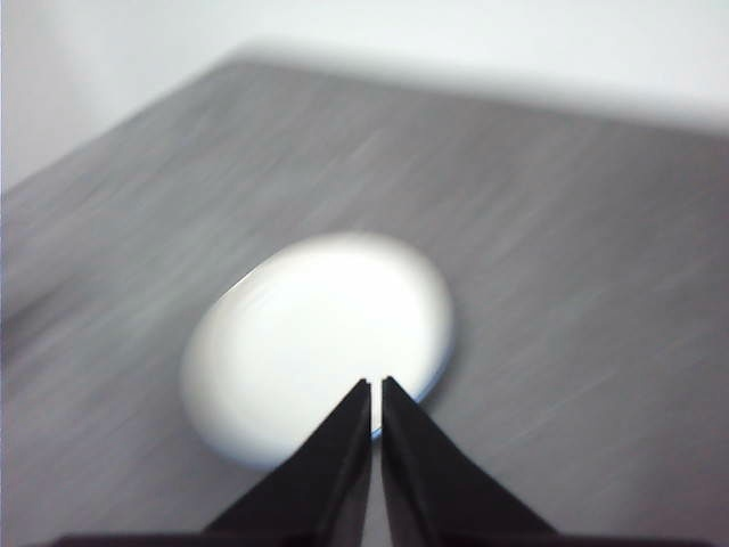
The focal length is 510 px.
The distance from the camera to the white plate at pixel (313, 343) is 18.3in.
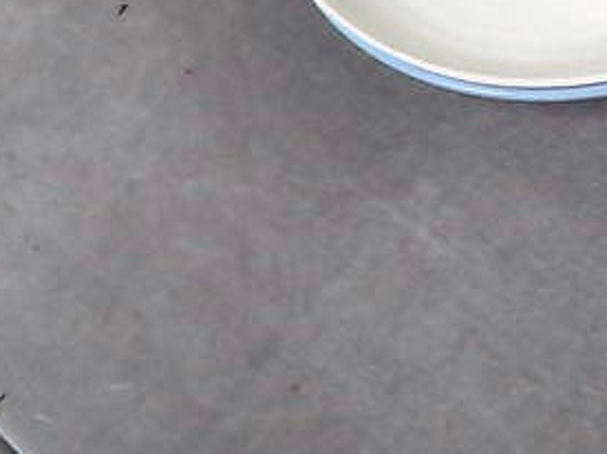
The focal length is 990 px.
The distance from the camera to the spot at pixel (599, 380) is 11.4in.
